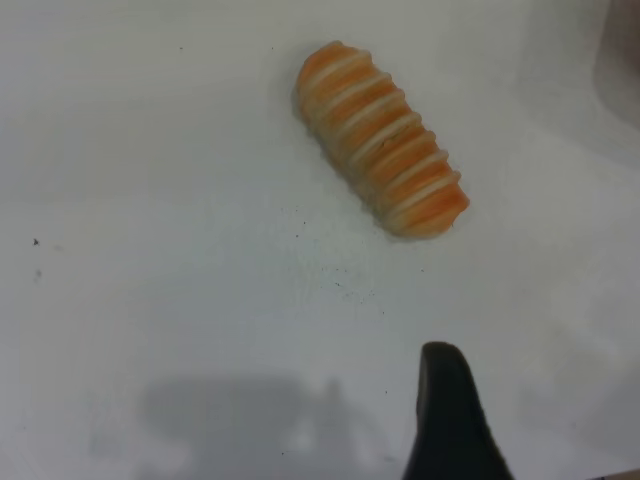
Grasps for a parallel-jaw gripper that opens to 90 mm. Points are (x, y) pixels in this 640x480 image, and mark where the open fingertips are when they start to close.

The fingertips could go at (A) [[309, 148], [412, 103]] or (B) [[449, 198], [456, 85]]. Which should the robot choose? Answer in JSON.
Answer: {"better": "A", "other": "finger_hits_object"}

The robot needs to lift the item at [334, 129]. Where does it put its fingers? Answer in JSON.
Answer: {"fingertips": [[327, 176], [424, 116]]}

